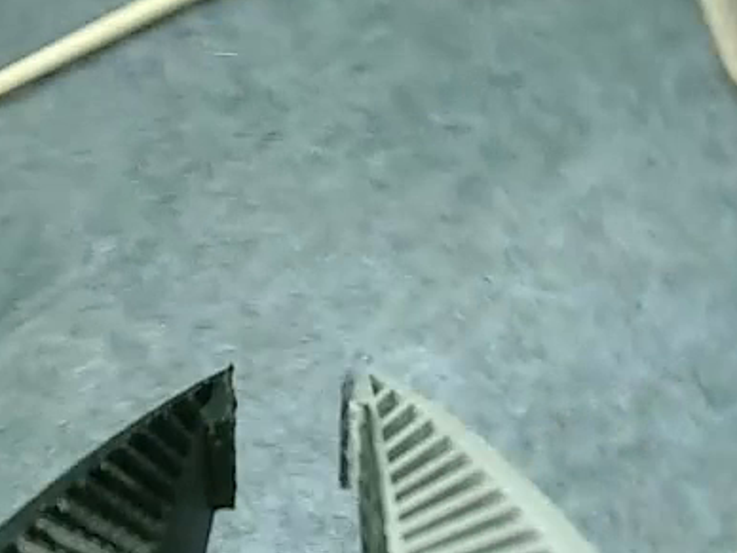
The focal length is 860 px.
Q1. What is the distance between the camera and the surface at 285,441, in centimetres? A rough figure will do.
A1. The distance between the lens and the surface at 285,441 is 26 centimetres.

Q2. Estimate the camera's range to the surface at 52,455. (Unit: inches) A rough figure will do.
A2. From where the picture was taken, the surface at 52,455 is about 11 inches away.

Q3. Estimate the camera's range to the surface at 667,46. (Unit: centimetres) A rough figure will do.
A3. From the lens, the surface at 667,46 is about 22 centimetres away.

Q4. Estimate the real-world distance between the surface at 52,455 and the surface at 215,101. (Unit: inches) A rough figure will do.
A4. Taking depth into account, the surface at 52,455 and the surface at 215,101 are 5 inches apart.

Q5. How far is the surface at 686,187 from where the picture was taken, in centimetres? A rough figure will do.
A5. The depth of the surface at 686,187 is 23 centimetres.

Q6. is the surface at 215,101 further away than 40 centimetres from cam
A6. no

